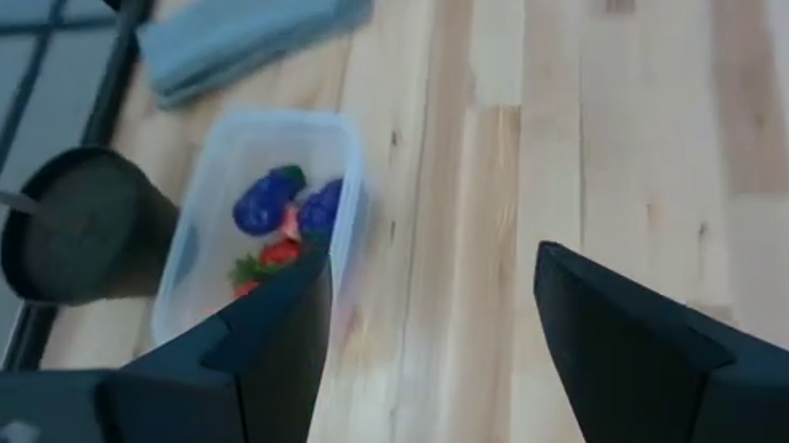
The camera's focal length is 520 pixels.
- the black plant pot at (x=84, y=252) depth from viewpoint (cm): 38.3
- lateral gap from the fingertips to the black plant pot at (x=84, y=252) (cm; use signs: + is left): 23.1
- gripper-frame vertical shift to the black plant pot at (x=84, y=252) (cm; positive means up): -12.7
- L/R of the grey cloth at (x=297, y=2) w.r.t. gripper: left
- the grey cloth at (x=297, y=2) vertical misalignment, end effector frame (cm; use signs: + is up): 4.3
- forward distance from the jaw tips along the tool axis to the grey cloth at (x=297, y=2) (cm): 43.7
